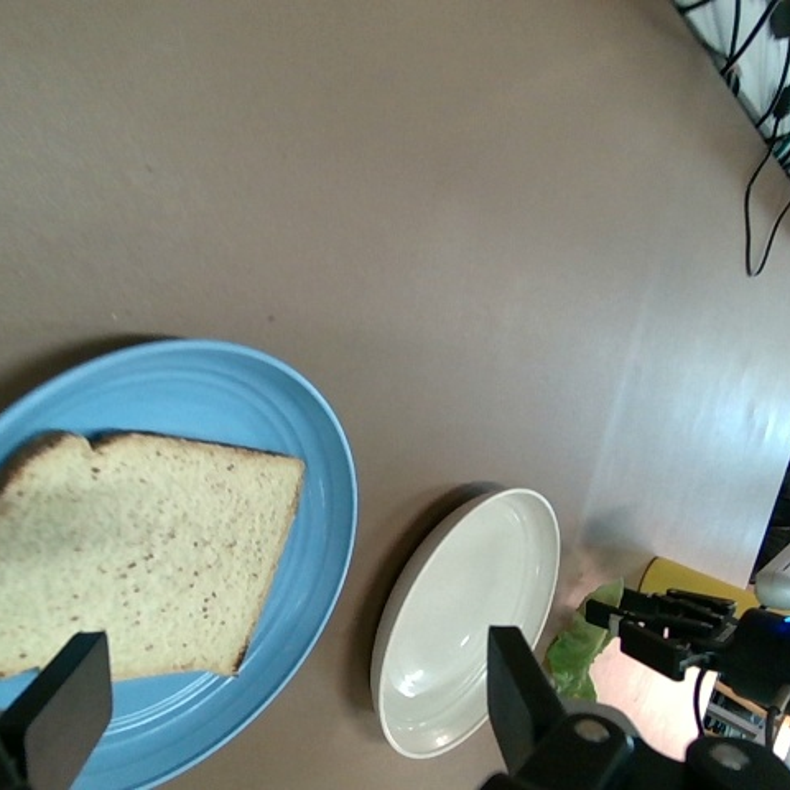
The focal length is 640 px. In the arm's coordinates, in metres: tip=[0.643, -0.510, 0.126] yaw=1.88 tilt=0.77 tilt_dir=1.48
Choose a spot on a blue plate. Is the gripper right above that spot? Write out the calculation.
Blue plate: pixel (329, 494)
Spot straight below the gripper: (113, 487)
Offset right in the picture ≈ 0.108 m
Offset up in the picture ≈ -0.044 m
Picture right, in the arm's axes = (cos(yaw), sin(yaw)) = (cos(1.88), sin(1.88)) = (-0.304, 0.953)
Picture up, in the arm's axes = (-sin(yaw), cos(yaw)) = (-0.953, -0.304)
Move = offset right × picture right + offset up × picture up = 0.108 × (-0.304, 0.953) + (-0.044) × (-0.953, -0.304) = (0.009, 0.116) m
Target = tip + move = (0.643, -0.510) + (0.009, 0.116) = (0.652, -0.394) m
Length of the move = √(0.009² + 0.116²) = 0.116 m
Lined up (within 0.02 m)? 0.116 ≥ 0.02, so no
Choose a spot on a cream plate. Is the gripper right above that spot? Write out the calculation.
Cream plate: pixel (469, 626)
Spot straight below the gripper: (113, 487)
Offset right in the picture ≈ 0.251 m
Offset up in the picture ≈ -0.216 m
Picture right, in the arm's axes = (cos(yaw), sin(yaw)) = (cos(1.88), sin(1.88)) = (-0.304, 0.953)
Picture up, in the arm's axes = (-sin(yaw), cos(yaw)) = (-0.953, -0.304)
Move = offset right × picture right + offset up × picture up = 0.251 × (-0.304, 0.953) + (-0.216) × (-0.953, -0.304) = (0.130, 0.305) m
Target = tip + move = (0.643, -0.510) + (0.130, 0.305) = (0.773, -0.205) m
Length of the move = √(0.130² + 0.305²) = 0.332 m
Lined up (within 0.02 m)? 0.332 ≥ 0.02, so no
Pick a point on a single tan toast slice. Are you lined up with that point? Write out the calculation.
Single tan toast slice: pixel (124, 552)
Spot straight below the gripper: (113, 487)
Offset right in the picture ≈ 0.000 m
Offset up in the picture ≈ -0.029 m
Picture right, in the arm's axes = (cos(yaw), sin(yaw)) = (cos(1.88), sin(1.88)) = (-0.304, 0.953)
Picture up, in the arm's axes = (-sin(yaw), cos(yaw)) = (-0.953, -0.304)
Move = offset right × picture right + offset up × picture up = 0.000 × (-0.304, 0.953) + (-0.029) × (-0.953, -0.304) = (0.028, 0.009) m
Target = tip + move = (0.643, -0.510) + (0.028, 0.009) = (0.671, -0.501) m
Length of the move = √(0.028² + 0.009²) = 0.029 m
Lined up (within 0.02 m)? 0.029 ≥ 0.02, so no
